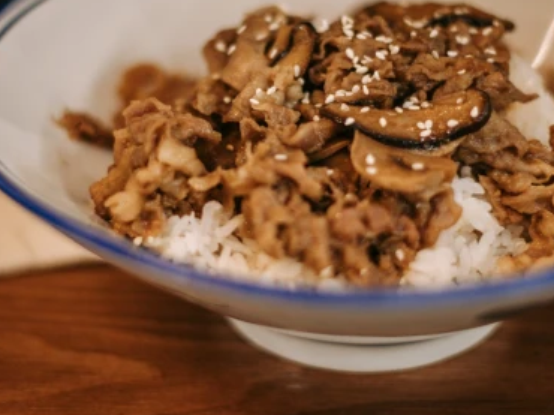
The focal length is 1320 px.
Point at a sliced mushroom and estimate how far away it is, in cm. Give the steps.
Position in the image: (418, 120)
Opposite edges: (324, 114), (490, 116)
Size in the image = sqrt((490 - 324)**2 + (116 - 114)**2) = 166 px
Real size ~ 3.9 cm
Depth = focal length * real size / size in the image = 1320 * 3.9 / 166 = 31.0 cm
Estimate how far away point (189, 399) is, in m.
0.318
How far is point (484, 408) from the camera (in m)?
0.313
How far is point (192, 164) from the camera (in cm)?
31.4
